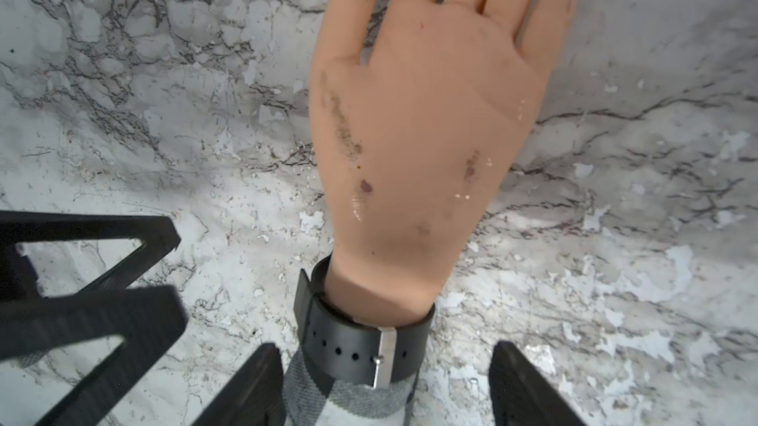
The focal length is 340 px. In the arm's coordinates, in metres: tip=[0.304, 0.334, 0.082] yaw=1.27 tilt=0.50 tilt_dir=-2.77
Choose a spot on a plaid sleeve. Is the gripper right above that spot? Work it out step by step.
Plaid sleeve: pixel (345, 422)
Going straight down, the gripper lands at: (408, 307)
Gap right in the image ≈ -0.022 m
Gap up in the image ≈ -0.041 m
Image right, in the arm's axes = (cos(yaw), sin(yaw)) = (cos(1.27), sin(1.27)) = (0.296, 0.955)
Image up, in the arm's axes = (-sin(yaw), cos(yaw)) = (-0.955, 0.296)
Move = gap right × image right + gap up × image up = -0.022 × (0.296, 0.955) + (-0.041) × (-0.955, 0.296) = (0.033, -0.033) m
Goal = tip + move = (0.304, 0.334) + (0.033, -0.033) = (0.337, 0.301) m
Distance to move = √(0.033² + (-0.033)²) = 0.047 m
Lined up (within 0.02 m)? 0.047 ≥ 0.02, so no
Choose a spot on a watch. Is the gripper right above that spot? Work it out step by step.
Watch: pixel (369, 355)
Going straight down, the gripper lands at: (408, 307)
Gap right in the image ≈ -0.013 m
Gap up in the image ≈ -0.016 m
Image right, in the arm's axes = (cos(yaw), sin(yaw)) = (cos(1.27), sin(1.27)) = (0.296, 0.955)
Image up, in the arm's axes = (-sin(yaw), cos(yaw)) = (-0.955, 0.296)
Move = gap right × image right + gap up × image up = -0.013 × (0.296, 0.955) + (-0.016) × (-0.955, 0.296) = (0.011, -0.017) m
Goal = tip + move = (0.304, 0.334) + (0.011, -0.017) = (0.315, 0.317) m
Distance to move = √(0.011² + (-0.017)²) = 0.02025 m
Lined up (within 0.02 m)? 0.02025 ≥ 0.02, so no
